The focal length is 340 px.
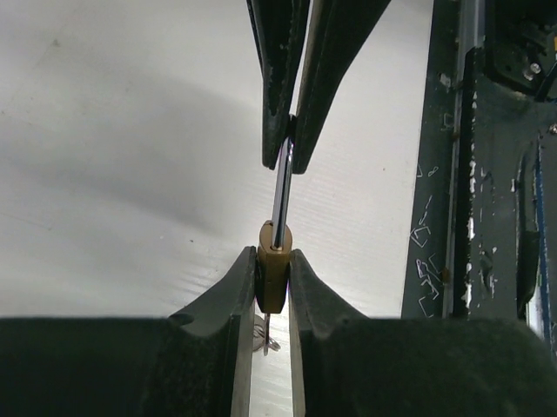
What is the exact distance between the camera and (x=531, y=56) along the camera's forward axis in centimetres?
29.7

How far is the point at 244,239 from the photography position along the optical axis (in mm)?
186

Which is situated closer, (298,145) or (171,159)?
(298,145)

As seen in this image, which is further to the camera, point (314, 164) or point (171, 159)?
point (314, 164)

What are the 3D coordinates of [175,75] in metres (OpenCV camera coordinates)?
(-0.064, -0.085, 0.206)

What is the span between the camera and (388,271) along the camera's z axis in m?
0.205

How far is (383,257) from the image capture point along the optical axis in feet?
0.679

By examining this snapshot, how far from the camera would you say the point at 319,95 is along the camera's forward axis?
0.312 ft

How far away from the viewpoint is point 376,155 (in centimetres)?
23.0

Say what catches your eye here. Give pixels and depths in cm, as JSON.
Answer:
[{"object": "padlock", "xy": [271, 280], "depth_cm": 12.4}]

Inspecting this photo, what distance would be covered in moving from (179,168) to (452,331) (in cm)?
17.5

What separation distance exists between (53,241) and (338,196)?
15.6 cm

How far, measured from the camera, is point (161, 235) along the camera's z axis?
0.174m

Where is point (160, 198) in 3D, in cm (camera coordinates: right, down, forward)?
(-6.4, -0.8, 18.0)

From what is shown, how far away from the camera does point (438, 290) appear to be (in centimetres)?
22.8

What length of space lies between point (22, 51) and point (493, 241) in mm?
314

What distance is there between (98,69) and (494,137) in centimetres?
28.5

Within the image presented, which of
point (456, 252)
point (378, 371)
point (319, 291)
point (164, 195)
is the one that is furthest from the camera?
point (456, 252)
